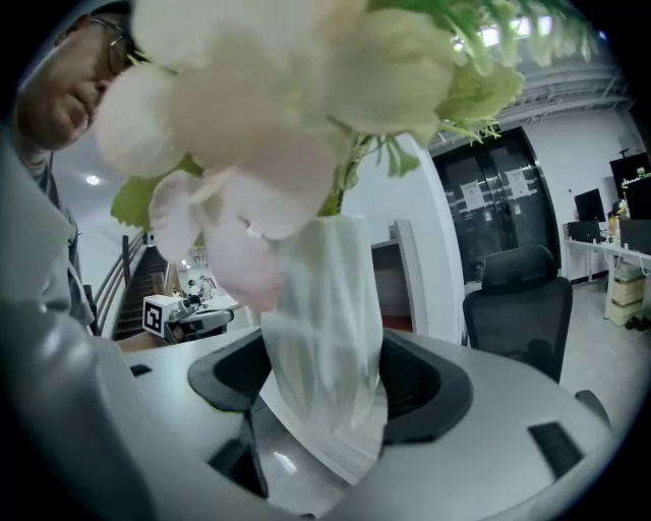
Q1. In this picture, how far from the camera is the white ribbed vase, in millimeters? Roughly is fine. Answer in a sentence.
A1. Measured from the camera, the white ribbed vase is 78 mm away.

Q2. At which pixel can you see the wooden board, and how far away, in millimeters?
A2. I can't find the wooden board in this picture.

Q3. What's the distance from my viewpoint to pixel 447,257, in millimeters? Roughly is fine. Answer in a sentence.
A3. The distance from the camera to pixel 447,257 comes out to 385 mm.

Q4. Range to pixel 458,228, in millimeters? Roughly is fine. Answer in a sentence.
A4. Pixel 458,228 appears at a camera distance of 2220 mm.

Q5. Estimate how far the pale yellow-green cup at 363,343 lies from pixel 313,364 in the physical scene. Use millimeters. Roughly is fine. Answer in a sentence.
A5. I don't see any pale yellow-green cup in this image.

